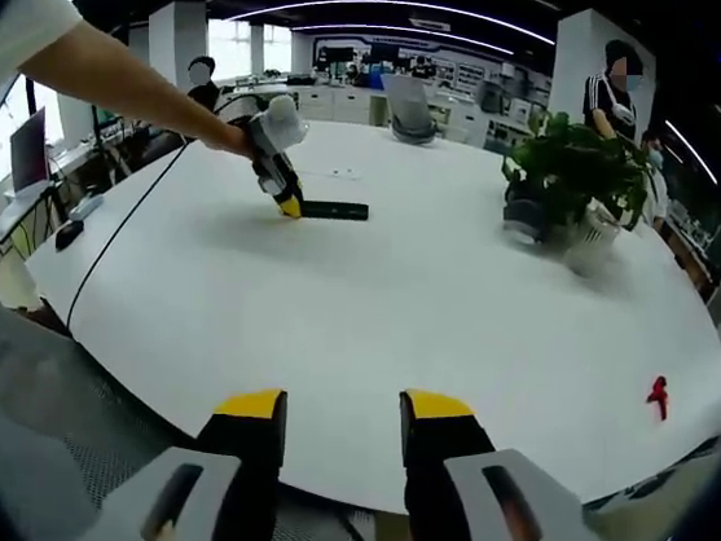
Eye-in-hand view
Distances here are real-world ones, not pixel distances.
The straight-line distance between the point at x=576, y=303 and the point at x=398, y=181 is 46 cm.
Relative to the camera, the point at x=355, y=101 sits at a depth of 230 cm.
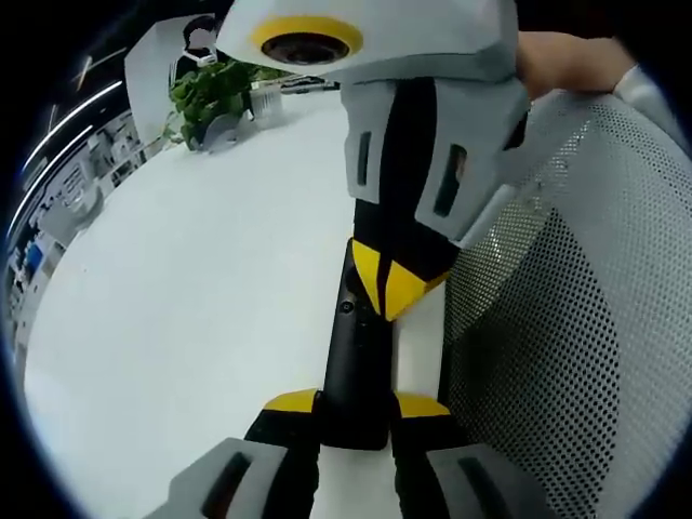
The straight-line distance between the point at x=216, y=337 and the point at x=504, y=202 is 19 cm.
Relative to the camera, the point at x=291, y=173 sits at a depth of 29 cm.
